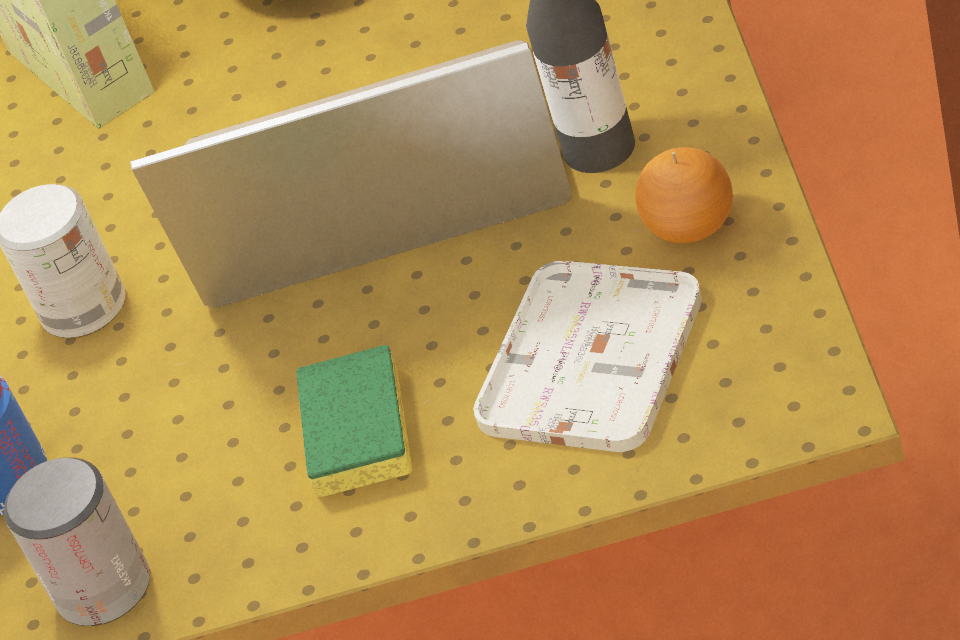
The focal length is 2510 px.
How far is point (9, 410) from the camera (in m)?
1.879
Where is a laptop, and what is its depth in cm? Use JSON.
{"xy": [358, 175], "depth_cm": 192.6}
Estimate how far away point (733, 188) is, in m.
1.980
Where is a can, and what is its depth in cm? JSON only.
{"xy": [77, 541], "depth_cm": 175.4}
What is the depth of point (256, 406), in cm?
193.8
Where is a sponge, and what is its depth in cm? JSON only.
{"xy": [353, 421], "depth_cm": 186.3}
